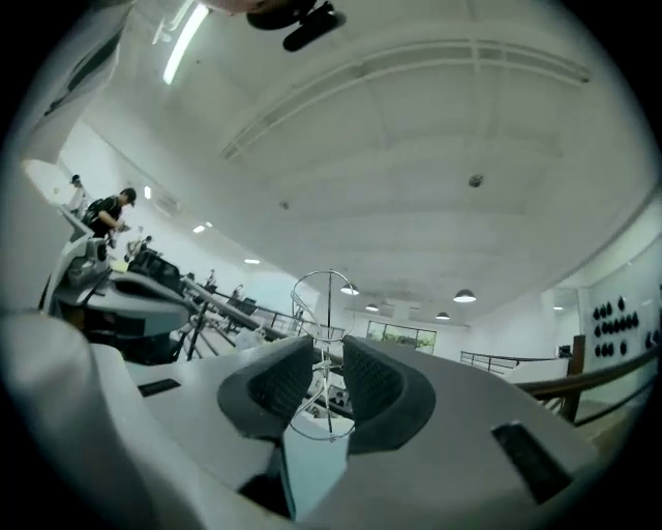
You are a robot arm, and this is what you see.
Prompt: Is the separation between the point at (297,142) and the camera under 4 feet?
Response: No

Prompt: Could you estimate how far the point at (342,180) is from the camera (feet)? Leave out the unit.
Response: 8.1

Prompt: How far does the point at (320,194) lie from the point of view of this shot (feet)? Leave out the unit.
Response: 9.3

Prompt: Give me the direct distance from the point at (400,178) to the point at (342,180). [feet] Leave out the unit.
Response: 3.1

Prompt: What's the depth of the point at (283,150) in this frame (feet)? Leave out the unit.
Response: 7.3

